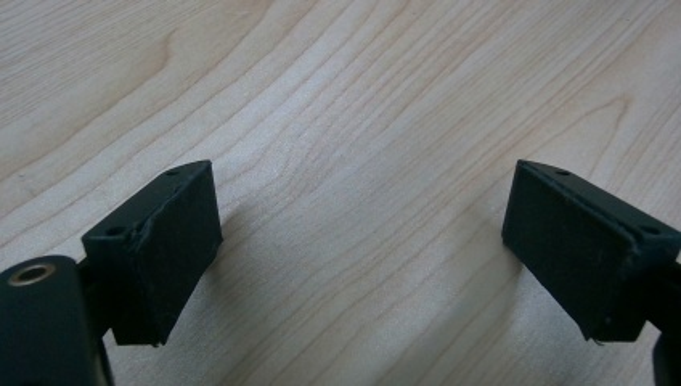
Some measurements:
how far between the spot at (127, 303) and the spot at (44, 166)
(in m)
0.077 m
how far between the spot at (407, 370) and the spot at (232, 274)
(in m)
0.053 m
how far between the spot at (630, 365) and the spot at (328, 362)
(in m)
0.078 m
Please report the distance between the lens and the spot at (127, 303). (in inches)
2.5 in
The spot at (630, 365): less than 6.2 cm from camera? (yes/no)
no
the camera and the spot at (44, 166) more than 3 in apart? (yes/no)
yes
